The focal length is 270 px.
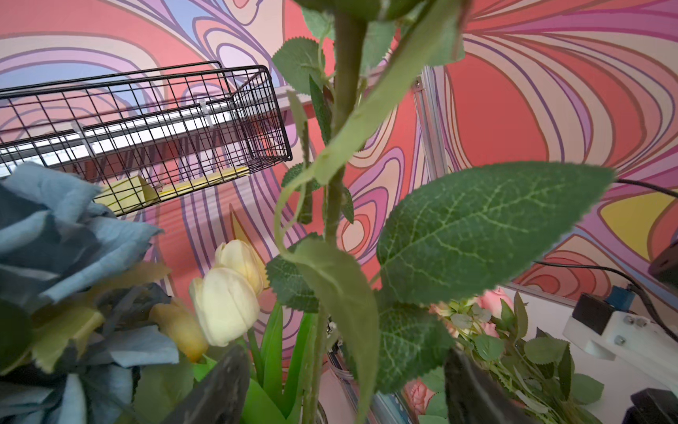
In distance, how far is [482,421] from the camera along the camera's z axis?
2.58 inches

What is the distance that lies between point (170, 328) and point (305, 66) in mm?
169

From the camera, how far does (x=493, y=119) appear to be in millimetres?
529

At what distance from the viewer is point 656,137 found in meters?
0.355

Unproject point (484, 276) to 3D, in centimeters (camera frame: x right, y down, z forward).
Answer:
(4.1, 1.7, 7.3)

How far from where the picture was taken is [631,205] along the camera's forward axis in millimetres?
403

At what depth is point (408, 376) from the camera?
8.4cm

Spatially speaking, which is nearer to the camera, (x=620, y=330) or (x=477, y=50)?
(x=620, y=330)

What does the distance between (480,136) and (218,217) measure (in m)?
0.541

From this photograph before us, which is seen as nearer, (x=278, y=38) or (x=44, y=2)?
(x=44, y=2)

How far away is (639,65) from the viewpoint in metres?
0.342

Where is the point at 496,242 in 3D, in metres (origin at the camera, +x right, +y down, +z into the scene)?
(0.044, 0.008, 0.074)

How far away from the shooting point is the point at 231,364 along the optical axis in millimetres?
83

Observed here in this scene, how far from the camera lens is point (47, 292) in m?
0.080

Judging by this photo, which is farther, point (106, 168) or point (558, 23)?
point (558, 23)

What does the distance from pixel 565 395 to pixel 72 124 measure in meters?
0.629

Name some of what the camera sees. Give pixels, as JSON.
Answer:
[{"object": "thick green stem", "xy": [344, 100]}]
